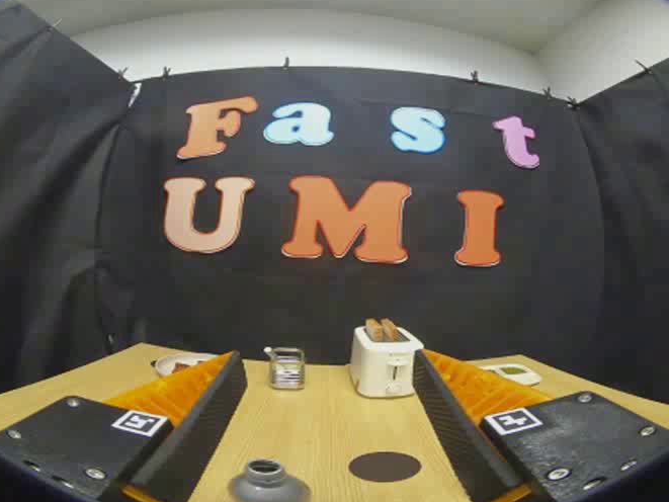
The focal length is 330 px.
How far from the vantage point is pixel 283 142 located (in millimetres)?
997

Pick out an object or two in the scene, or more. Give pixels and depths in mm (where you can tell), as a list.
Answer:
- dark round coaster (386, 468): 369 mm
- white toaster (386, 358): 624 mm
- small clear glass cup (285, 367)
- grey bottle (269, 493)
- wooden table (323, 430): 497 mm
- white plate (170, 361): 723 mm

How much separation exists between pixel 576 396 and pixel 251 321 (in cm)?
94.5

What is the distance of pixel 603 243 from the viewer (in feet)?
3.146

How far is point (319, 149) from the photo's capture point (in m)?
0.995

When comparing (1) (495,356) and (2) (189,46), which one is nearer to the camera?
(1) (495,356)

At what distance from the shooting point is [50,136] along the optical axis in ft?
2.326

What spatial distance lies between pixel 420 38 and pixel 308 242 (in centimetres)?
152.9

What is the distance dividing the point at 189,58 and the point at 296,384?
1793 mm

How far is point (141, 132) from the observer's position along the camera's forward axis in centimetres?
99.6

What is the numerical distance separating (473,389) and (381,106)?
110.6 centimetres

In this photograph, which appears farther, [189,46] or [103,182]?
[189,46]

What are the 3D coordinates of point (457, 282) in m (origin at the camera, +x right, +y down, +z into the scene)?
(0.374, 0.112, 0.953)

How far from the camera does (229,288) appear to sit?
949 millimetres

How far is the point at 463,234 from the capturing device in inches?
38.03

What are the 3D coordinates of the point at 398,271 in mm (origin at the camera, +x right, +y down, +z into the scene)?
(187, 70, 957)

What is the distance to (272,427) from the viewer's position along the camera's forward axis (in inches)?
19.45

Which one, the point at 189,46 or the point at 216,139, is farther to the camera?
the point at 189,46
